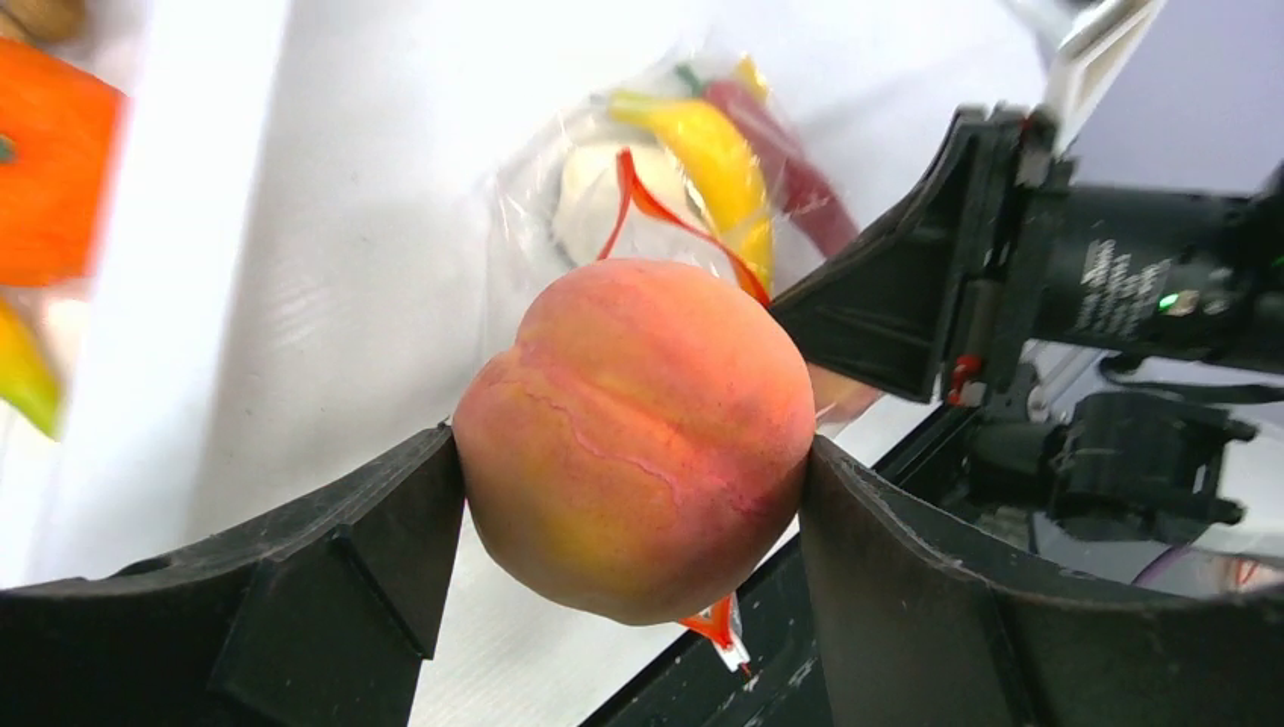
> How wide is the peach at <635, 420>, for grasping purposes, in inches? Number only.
2.5
